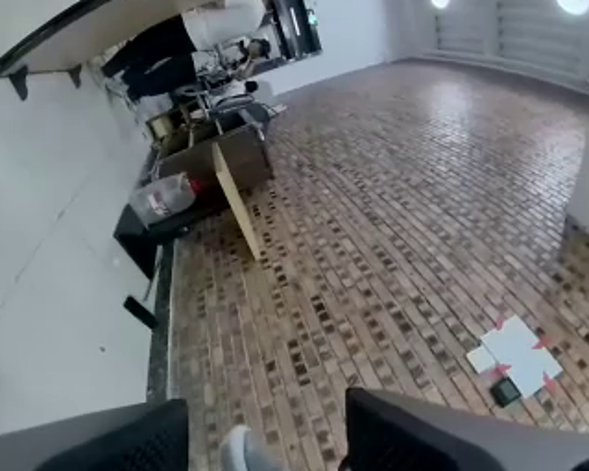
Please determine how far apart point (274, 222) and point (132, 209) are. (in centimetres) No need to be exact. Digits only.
94
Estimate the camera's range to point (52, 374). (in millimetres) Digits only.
610
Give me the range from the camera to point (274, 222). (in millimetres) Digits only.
1853
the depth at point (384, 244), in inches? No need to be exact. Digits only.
57
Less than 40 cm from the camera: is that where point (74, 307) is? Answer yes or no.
No
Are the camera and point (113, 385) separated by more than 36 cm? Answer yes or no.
Yes
